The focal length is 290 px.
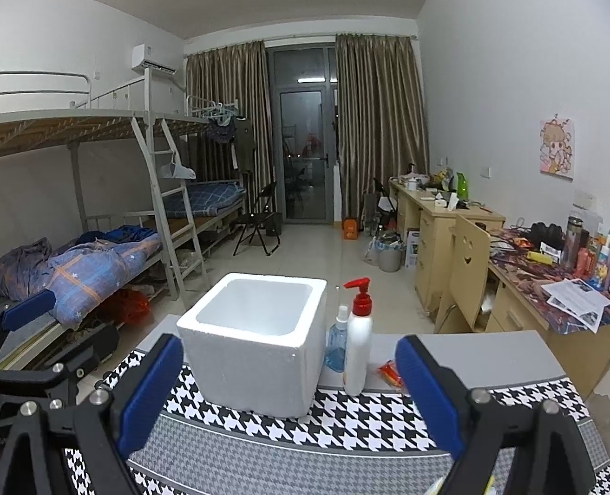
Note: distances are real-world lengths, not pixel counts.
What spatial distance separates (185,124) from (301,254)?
1.837m

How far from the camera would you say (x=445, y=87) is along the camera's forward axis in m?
2.462

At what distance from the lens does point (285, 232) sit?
3838 mm

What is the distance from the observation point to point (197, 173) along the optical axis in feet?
12.816

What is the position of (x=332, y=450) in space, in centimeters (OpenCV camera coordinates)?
(4.2, 27.9, 31.9)

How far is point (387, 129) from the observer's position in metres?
3.424

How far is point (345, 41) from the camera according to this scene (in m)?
3.072

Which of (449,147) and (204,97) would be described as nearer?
(449,147)

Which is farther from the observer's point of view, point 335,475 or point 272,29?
point 272,29

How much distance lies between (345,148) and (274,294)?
135.64 inches

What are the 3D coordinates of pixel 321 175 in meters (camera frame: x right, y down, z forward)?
(0.234, -1.013, 3.934)

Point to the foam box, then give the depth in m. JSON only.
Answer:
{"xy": [255, 341], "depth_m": 0.319}

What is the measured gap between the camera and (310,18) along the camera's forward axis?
3037 mm

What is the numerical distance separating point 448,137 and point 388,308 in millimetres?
1976

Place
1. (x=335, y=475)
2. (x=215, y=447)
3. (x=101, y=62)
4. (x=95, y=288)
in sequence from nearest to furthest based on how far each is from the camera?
(x=335, y=475), (x=215, y=447), (x=95, y=288), (x=101, y=62)

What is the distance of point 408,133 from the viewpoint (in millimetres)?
3393

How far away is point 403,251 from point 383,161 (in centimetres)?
152.8

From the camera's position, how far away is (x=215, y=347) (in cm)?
33.9
